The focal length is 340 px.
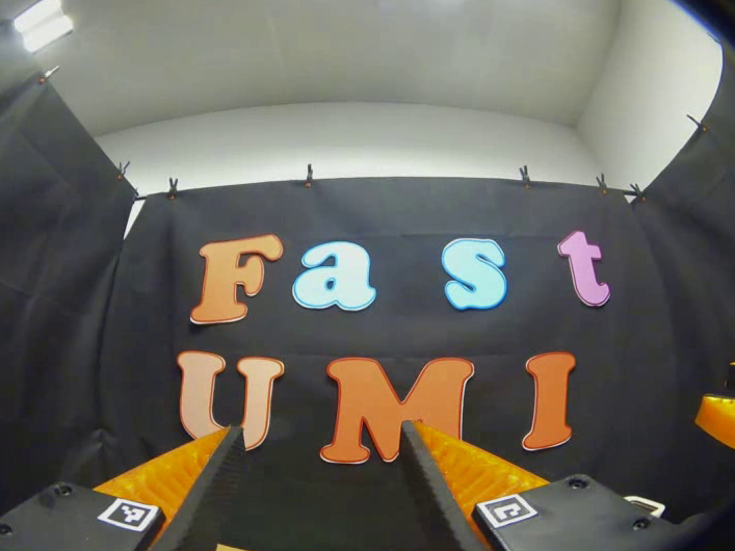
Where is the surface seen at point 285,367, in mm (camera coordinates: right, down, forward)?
(-172, 227, 675)

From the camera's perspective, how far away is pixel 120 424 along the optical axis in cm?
60.2

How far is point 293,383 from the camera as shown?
662mm

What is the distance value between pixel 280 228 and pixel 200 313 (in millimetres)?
323

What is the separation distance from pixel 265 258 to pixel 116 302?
460mm

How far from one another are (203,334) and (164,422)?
0.287 m

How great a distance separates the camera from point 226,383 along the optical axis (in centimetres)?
66.0

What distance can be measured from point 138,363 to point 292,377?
418mm

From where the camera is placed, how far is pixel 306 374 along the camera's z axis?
669 millimetres

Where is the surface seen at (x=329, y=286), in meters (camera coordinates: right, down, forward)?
(-0.087, 0.029, 0.756)

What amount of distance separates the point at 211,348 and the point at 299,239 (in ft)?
1.232

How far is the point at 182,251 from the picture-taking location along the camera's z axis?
2.644 feet

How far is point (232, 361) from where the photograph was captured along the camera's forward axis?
0.681 metres

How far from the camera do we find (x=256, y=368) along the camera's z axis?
67.1 cm

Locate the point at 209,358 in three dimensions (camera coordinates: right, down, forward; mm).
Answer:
(-357, 219, 679)

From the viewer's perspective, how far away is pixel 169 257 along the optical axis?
0.808m

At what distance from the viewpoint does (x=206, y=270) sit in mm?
781

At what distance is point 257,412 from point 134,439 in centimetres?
38.5
